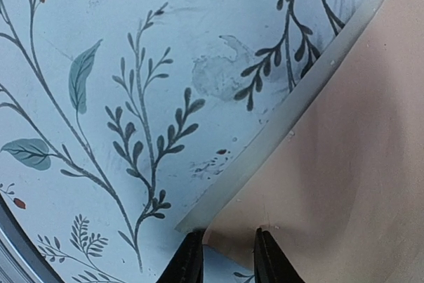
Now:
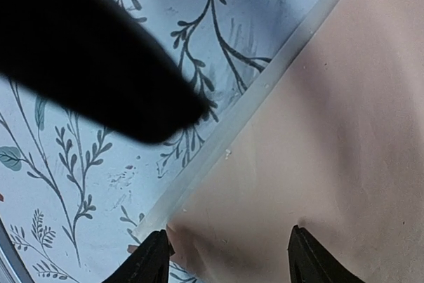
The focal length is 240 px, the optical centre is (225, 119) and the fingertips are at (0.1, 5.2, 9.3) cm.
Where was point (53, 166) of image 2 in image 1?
[103, 159]
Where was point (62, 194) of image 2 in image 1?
[118, 193]
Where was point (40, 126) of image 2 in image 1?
[79, 107]
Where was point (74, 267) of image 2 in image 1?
[132, 274]
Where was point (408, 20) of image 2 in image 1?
out of view
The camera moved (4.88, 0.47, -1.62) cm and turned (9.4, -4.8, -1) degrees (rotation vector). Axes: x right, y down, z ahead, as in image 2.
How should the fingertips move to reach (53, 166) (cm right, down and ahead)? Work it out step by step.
Match in image 1: (103, 159)
Lens distortion: too large to triangulate
Depth ≈ 10.1 cm
Right of the camera ≈ -9.0 cm
Down from the camera ≈ 2.4 cm
From the fingertips = (right, down, depth) - fingertips = (-9.0, 2.4, 10.1) - (0.1, 5.2, 9.3) = (-9.1, -2.8, 0.8) cm
Between the fingers? no
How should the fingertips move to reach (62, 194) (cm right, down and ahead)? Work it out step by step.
Match in image 1: (118, 193)
Lens distortion: too large to triangulate
Depth ≈ 10.2 cm
Right of the camera ≈ -8.6 cm
Down from the camera ≈ 3.9 cm
From the fingertips = (right, down, depth) - fingertips = (-8.6, 3.9, 10.2) - (0.1, 5.2, 9.3) = (-8.7, -1.3, 0.9) cm
Between the fingers? no
